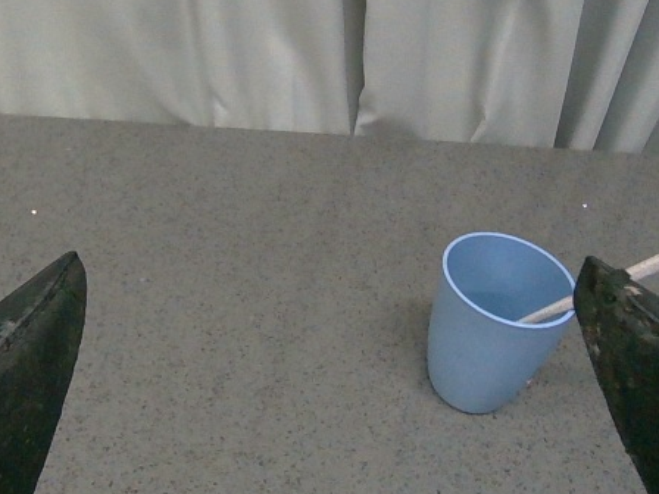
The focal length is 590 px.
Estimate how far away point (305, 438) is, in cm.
36.8
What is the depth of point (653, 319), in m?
0.079
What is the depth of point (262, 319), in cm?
44.5
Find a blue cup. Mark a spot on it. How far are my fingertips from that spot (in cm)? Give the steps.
Where the fingertips would meet: pixel (332, 275), depth: about 10.2 cm
Blue cup: pixel (484, 355), depth: about 33.9 cm
Ahead = object depth - fingertip depth = 33.9 - 10.2 = 23.7 cm
Right of the fingertips: about 11.2 cm
Down from the fingertips: about 9.0 cm
Distance = sqrt(ahead^2 + right^2 + down^2) = sqrt(23.7^2 + 11.2^2 + 9.0^2) = 27.7 cm
